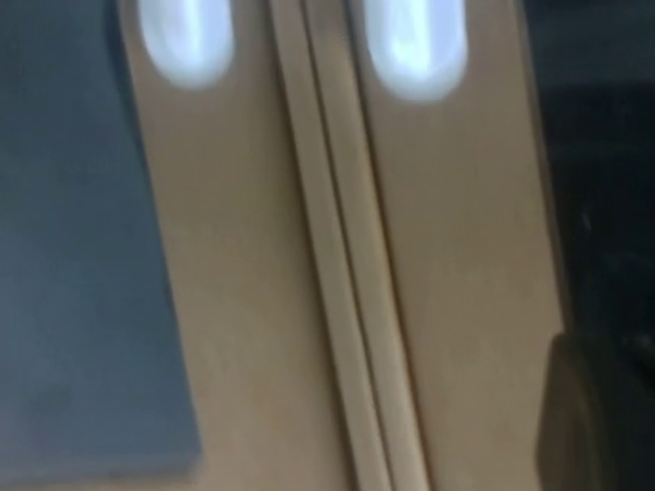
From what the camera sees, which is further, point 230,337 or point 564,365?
point 230,337

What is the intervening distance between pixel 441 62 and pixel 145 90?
5.7cm

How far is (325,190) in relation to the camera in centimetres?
18.2

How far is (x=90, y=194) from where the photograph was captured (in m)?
0.189

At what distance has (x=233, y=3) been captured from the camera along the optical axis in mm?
170

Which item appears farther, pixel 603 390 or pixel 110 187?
pixel 110 187

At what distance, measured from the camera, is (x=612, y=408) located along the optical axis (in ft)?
0.302

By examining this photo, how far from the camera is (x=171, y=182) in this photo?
186mm

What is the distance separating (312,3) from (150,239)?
0.059m

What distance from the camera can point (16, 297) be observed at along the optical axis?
198mm

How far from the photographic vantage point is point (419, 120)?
7.08 inches

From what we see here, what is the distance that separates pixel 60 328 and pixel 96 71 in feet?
0.188

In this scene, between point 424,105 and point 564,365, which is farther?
point 424,105

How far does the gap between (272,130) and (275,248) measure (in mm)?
25

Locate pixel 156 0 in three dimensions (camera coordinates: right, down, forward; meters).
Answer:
(-0.031, -0.045, 0.167)

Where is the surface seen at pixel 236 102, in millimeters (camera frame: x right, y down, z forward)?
(-18, -28, 179)

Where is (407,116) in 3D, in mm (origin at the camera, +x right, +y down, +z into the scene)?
(15, -25, 179)

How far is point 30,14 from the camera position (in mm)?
180

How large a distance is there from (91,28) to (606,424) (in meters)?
0.129

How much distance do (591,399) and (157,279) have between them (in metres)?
0.117

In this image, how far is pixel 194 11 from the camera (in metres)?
0.166
